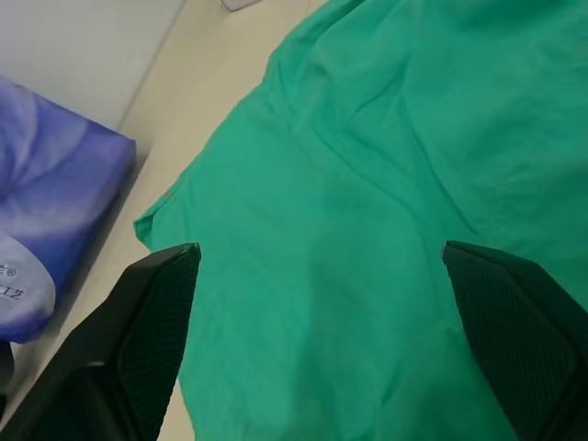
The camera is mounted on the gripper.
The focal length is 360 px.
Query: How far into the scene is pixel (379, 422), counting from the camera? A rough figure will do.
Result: Its depth is about 0.11 m.
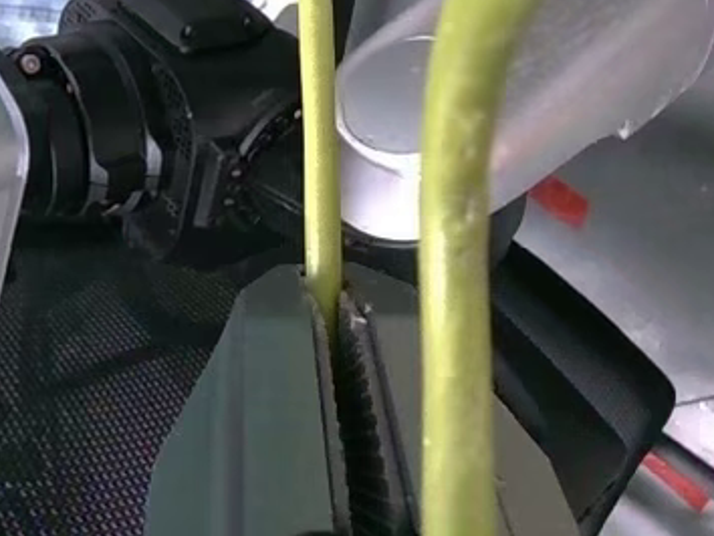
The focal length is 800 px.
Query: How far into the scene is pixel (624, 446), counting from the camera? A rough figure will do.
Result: Its depth is about 0.56 m.
